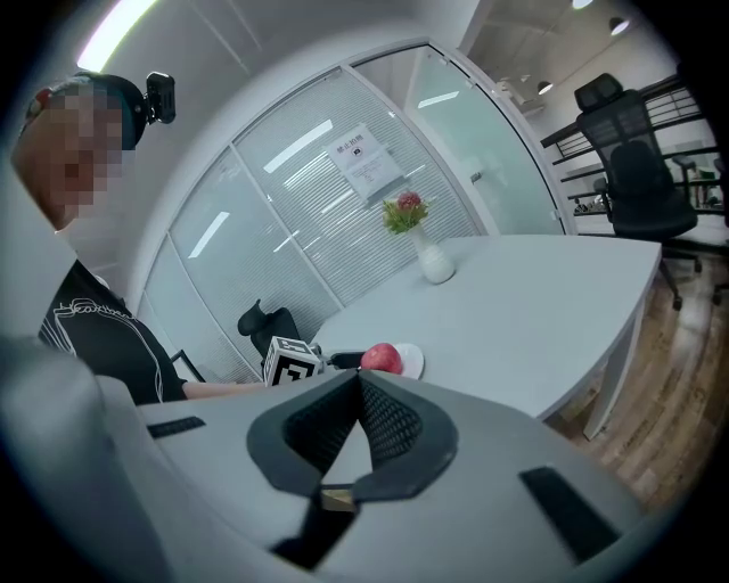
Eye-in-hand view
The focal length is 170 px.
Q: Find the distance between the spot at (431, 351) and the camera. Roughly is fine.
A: 31 cm
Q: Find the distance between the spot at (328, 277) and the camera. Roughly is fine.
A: 119 cm
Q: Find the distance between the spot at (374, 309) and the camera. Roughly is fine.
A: 77 cm
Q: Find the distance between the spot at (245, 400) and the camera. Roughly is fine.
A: 6 cm
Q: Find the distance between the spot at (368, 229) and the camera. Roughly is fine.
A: 110 cm
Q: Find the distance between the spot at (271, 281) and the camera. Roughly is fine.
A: 122 cm
